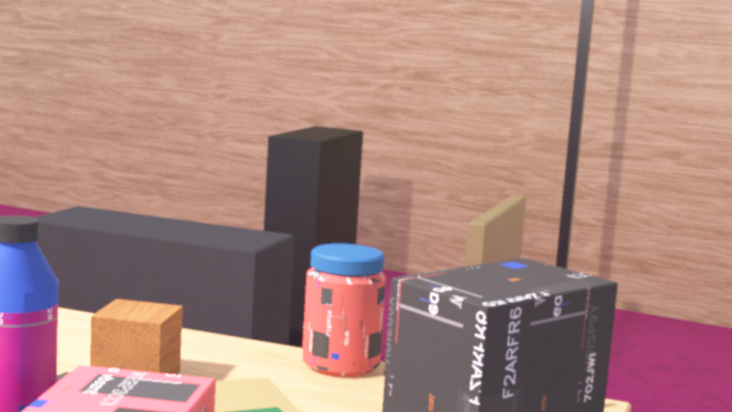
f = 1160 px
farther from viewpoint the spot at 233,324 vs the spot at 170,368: spot at 233,324
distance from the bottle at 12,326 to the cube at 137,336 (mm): 124
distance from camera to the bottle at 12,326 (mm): 770
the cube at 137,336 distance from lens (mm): 876
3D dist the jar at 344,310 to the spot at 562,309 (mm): 412
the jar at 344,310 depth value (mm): 932
